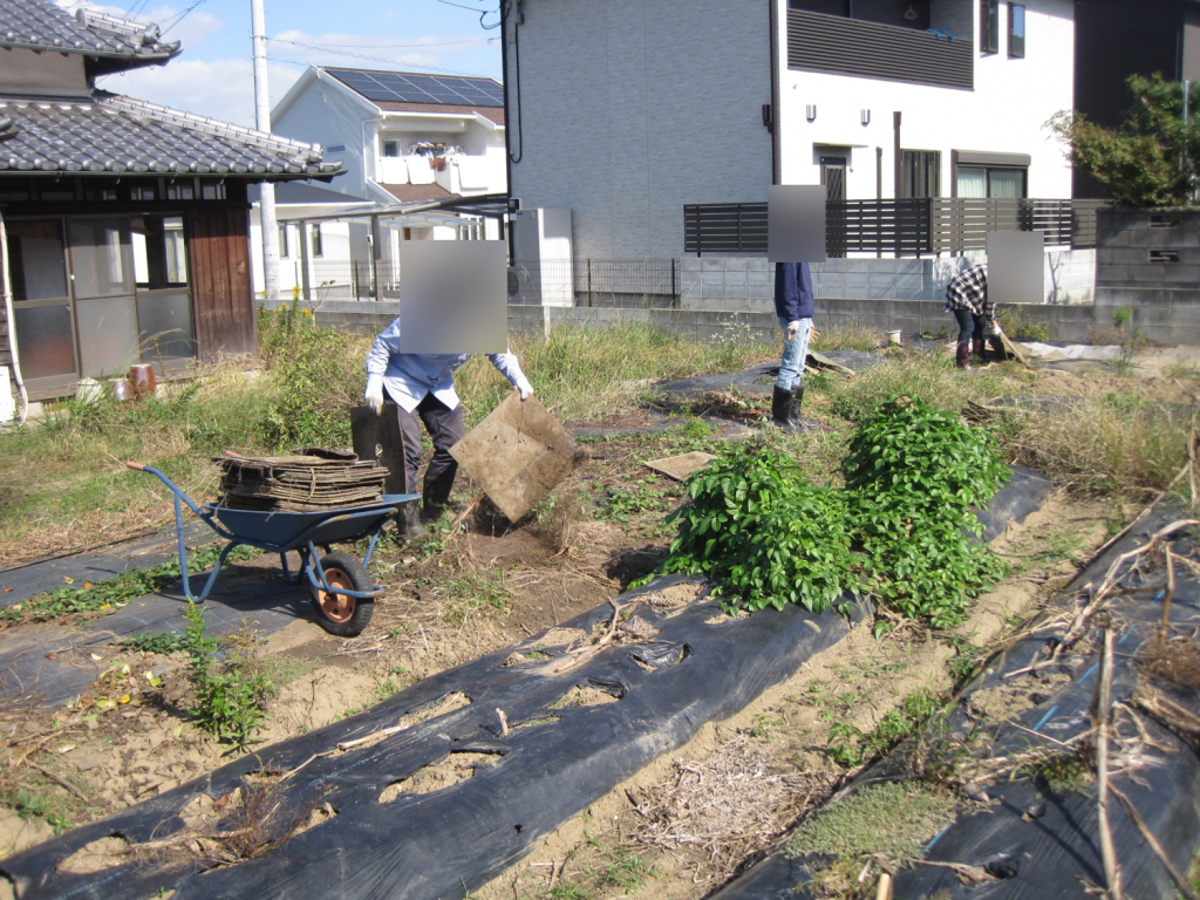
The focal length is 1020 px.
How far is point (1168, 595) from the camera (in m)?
3.649
